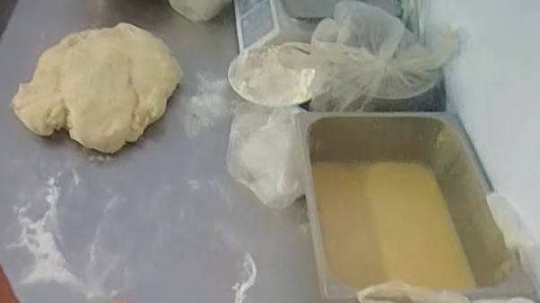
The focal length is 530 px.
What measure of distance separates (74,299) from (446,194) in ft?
1.883

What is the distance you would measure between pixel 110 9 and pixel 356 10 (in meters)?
0.643

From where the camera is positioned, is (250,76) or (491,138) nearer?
(491,138)

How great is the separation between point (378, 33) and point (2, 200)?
0.725 metres

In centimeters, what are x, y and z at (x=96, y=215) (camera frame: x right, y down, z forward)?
(-27.3, 10.1, 82.9)

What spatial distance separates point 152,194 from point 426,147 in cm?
44.2

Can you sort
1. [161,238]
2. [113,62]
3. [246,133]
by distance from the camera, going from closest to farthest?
[161,238] < [246,133] < [113,62]

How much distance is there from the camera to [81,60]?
0.982 m

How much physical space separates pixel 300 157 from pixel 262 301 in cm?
22.4

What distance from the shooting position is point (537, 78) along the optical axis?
2.529 feet

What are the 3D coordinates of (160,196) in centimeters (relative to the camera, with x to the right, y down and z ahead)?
(-17.8, 7.3, 85.5)

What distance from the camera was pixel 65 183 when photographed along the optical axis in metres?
0.857

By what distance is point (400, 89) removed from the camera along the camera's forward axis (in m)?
0.863

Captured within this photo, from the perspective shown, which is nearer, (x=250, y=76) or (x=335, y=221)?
(x=335, y=221)

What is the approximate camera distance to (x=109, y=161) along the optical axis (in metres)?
0.907

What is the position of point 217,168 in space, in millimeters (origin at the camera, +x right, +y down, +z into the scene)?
(-87, 28, 877)

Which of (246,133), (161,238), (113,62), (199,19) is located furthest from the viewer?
(199,19)

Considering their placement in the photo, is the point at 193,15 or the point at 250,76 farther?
the point at 193,15

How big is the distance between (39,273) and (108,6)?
779 millimetres

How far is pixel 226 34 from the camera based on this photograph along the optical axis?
120.3 centimetres

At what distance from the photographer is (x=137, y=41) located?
1.036 metres

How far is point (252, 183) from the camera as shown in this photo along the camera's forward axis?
83.5 centimetres

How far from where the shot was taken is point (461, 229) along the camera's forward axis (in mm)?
842
